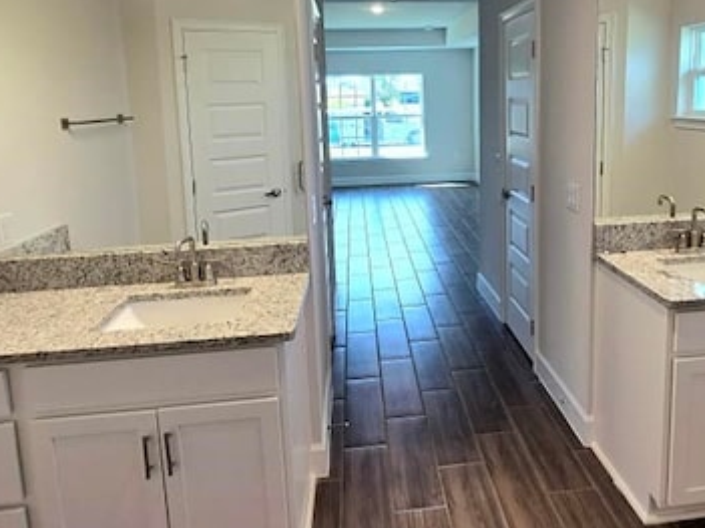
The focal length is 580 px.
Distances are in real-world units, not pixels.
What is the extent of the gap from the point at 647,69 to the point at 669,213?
2.14 feet

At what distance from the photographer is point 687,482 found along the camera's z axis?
209 cm

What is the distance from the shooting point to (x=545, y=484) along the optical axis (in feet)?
8.11

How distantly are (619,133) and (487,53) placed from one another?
1907 millimetres

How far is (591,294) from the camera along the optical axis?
8.19ft

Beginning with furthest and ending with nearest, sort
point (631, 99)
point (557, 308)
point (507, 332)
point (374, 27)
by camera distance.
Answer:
point (374, 27) → point (507, 332) → point (557, 308) → point (631, 99)

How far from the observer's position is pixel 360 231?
6.87 m

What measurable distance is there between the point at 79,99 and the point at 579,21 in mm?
2090

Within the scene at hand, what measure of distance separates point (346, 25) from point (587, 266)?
6618mm

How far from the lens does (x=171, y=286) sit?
2.40m

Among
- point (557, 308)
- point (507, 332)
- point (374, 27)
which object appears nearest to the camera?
point (557, 308)

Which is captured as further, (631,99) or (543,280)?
(543,280)

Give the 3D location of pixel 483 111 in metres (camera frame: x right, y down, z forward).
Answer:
(1.00, -1.16, 4.21)

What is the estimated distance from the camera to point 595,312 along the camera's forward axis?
2.50 m

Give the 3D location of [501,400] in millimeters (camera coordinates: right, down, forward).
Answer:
(796, 699, 3118)

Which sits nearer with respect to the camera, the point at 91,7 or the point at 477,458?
the point at 91,7

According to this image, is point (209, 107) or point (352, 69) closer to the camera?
point (209, 107)

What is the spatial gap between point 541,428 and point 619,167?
1305 millimetres

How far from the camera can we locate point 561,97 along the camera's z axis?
2600 mm

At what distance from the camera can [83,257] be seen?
2.44 m

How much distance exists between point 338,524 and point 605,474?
111 centimetres

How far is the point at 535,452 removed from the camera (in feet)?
8.79

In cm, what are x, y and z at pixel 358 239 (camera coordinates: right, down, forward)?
(10, -29, 651)
